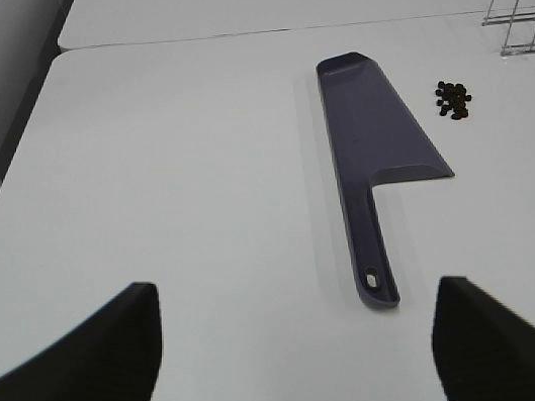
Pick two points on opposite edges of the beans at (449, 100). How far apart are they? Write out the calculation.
Actual size: about 3.1 cm
Endpoints: (438, 99), (467, 103)
Size in the image = sqrt((467 - 438)^2 + (103 - 99)^2) = 29 px
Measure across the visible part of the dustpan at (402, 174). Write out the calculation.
Actual size: about 11.1 cm
Endpoints: (338, 186), (448, 166)
Size in the image = sqrt((448 - 338)^2 + (186 - 166)^2) = 112 px
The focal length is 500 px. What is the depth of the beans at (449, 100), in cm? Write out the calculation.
Depth = focal length * actual size / size in the image = 500 * 3.1 / 29 = 53.4 cm
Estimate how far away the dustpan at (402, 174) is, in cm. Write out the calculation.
Depth = focal length * actual size / size in the image = 500 * 11.1 / 112 = 49.6 cm
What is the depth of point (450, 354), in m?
0.111
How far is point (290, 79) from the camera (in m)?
0.600
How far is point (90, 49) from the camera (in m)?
0.664
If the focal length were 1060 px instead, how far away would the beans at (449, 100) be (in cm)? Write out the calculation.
Depth = focal length * actual size / size in the image = 1060 * 3.1 / 29 = 113.3 cm
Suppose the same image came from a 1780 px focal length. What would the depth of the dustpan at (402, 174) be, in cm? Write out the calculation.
Depth = focal length * actual size / size in the image = 1780 * 11.1 / 112 = 176.4 cm
